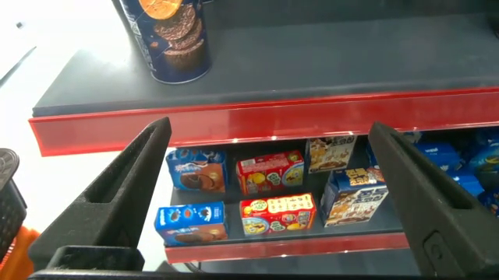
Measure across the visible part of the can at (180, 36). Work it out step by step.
Actual size ~ 6.1 cm
Edge pixels: (138, 43), (206, 33)
Apparent size = sqrt((206 - 138)**2 + (43 - 33)**2) = 69 px
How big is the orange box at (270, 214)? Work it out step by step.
Actual size ~ 14.8 cm
Edge pixels: (242, 218), (316, 210)
Apparent size = sqrt((316 - 242)**2 + (218 - 210)**2) = 74 px
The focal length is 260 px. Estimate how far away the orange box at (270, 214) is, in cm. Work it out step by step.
Depth = focal length * actual size / apparent size = 260 * 14.8 / 74 = 52.0 cm
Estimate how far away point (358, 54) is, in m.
0.277
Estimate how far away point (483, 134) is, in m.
0.554
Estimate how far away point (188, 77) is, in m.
0.248
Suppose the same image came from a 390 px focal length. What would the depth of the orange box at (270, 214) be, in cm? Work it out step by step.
Depth = focal length * actual size / apparent size = 390 * 14.8 / 74 = 78.0 cm
